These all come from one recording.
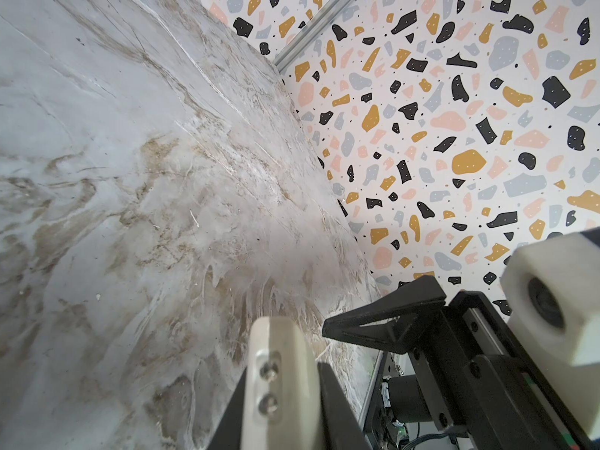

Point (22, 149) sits 15.6 centimeters from the camera.
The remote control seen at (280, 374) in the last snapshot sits 6.5 centimeters from the camera.
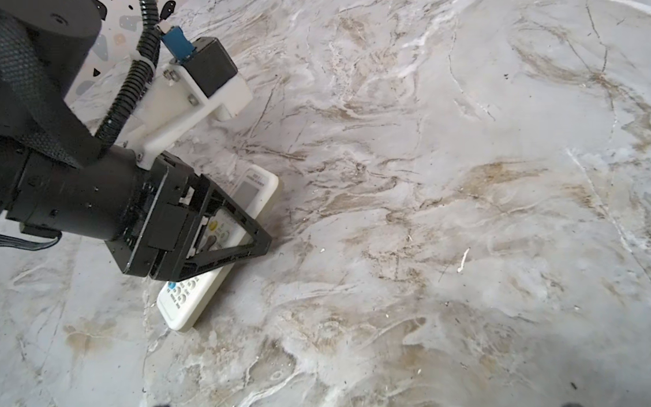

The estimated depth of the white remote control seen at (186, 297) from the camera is 30.9 centimeters.
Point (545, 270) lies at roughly 24.2 centimeters from the camera.
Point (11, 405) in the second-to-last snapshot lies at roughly 10.9 centimeters from the camera.
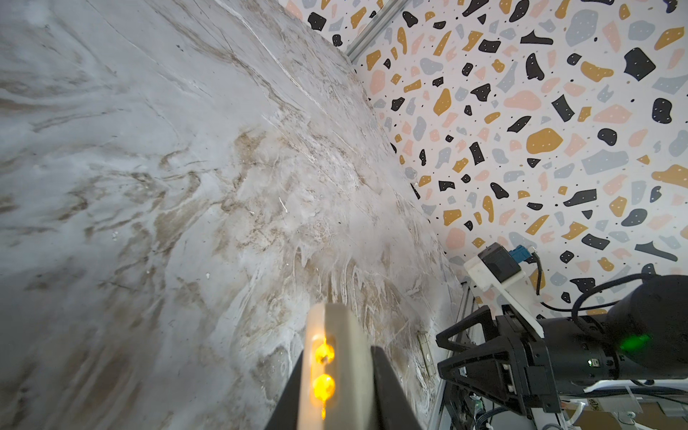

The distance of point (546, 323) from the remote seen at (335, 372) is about 30.6 centimeters.
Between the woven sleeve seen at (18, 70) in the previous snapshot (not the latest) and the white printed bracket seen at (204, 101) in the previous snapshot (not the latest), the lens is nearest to the woven sleeve.
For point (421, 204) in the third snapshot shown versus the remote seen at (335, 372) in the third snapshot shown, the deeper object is point (421, 204) in the third snapshot shown.
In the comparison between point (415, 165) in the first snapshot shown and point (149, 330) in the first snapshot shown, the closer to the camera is point (149, 330) in the first snapshot shown.
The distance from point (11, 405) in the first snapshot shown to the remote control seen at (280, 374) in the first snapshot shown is 14.8 centimeters.
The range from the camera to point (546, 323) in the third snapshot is 26.1 centimeters.
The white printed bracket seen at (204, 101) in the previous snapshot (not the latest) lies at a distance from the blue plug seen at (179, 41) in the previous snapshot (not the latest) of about 3.7 centimeters.
